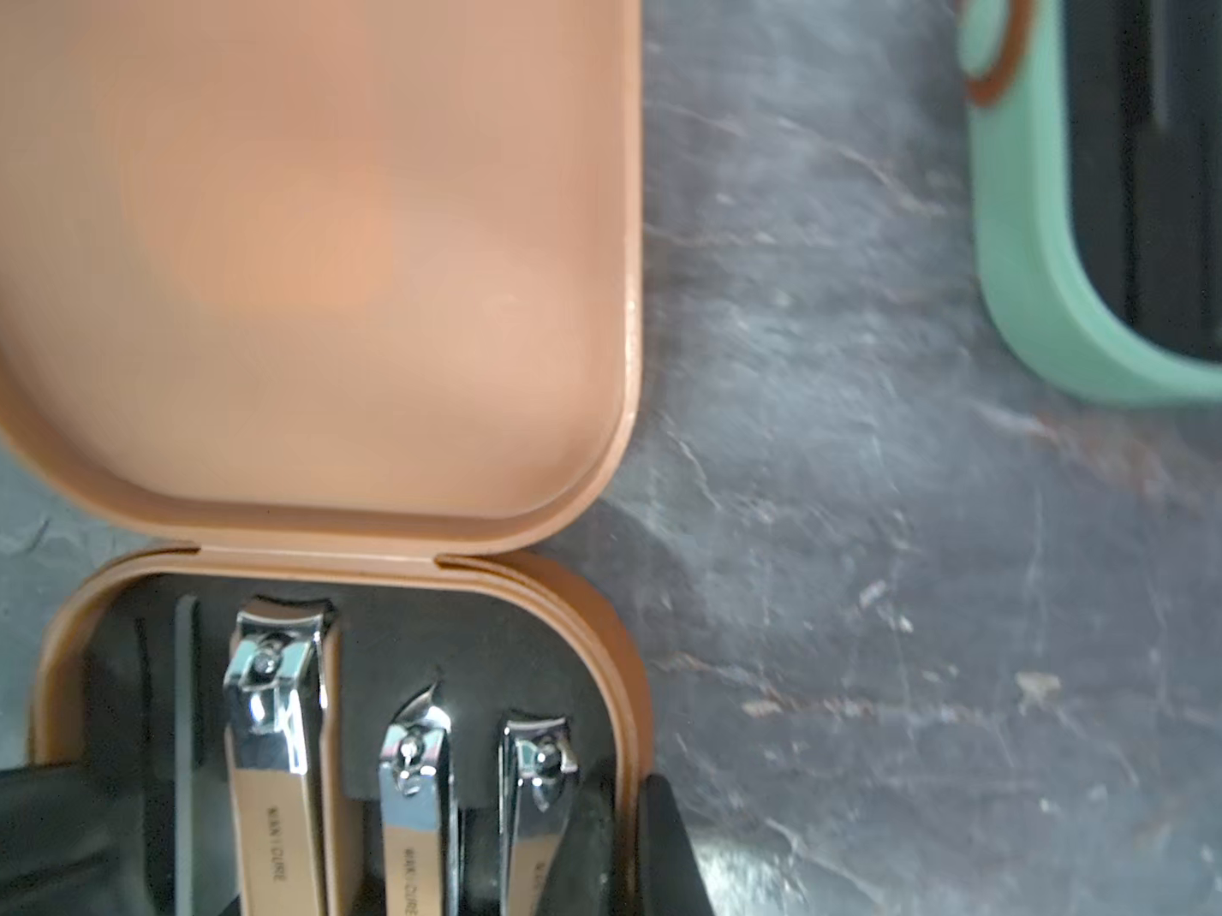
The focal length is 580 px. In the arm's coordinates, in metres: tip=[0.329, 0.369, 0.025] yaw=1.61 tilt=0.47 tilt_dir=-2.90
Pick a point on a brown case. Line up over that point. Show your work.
Brown case: pixel (265, 237)
Spot straight below the gripper: (638, 781)
Offset right in the picture ≈ -0.062 m
Offset up in the picture ≈ 0.092 m
Picture right, in the arm's axes = (cos(yaw), sin(yaw)) = (cos(1.61), sin(1.61)) = (-0.039, 0.999)
Picture up, in the arm's axes = (-sin(yaw), cos(yaw)) = (-0.999, -0.039)
Move = offset right × picture right + offset up × picture up = -0.062 × (-0.039, 0.999) + 0.092 × (-0.999, -0.039) = (-0.089, -0.066) m
New position = tip + move = (0.329, 0.369) + (-0.089, -0.066) = (0.240, 0.303) m
Length of the move = √((-0.089)² + (-0.066)²) = 0.111 m
Lined up to begin with (within 0.02 m)? 0.111 ≥ 0.02, so no
